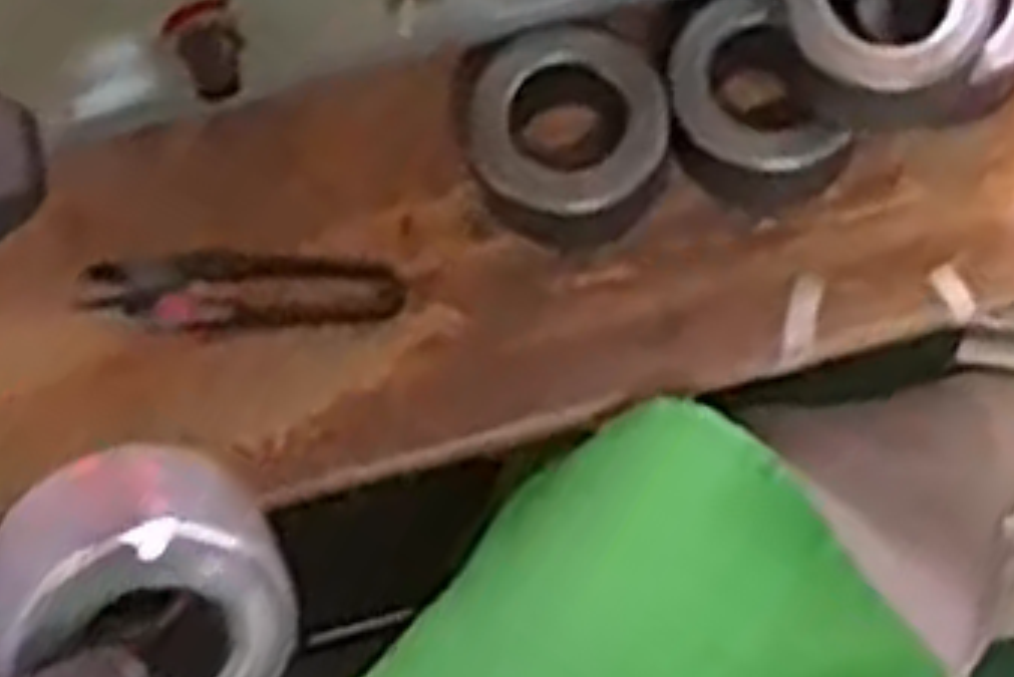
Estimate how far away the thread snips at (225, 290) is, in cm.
57.4
